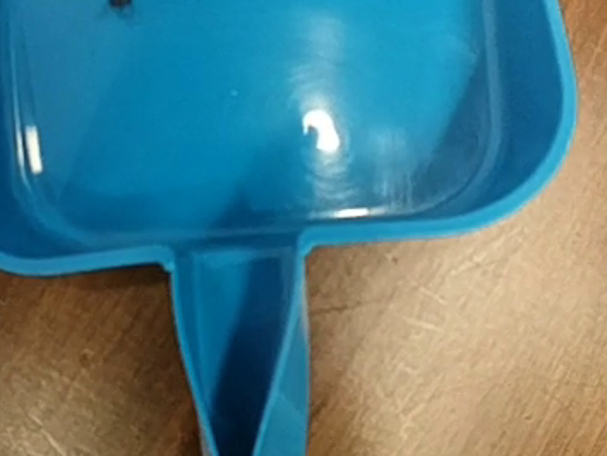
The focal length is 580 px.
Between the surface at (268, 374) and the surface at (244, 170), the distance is 4.1 cm.
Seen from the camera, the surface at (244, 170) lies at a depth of 11.0 cm.
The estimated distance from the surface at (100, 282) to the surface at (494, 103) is 9.0 cm.
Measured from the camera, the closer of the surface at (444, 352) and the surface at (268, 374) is the surface at (268, 374).
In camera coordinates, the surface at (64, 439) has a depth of 11.6 cm.
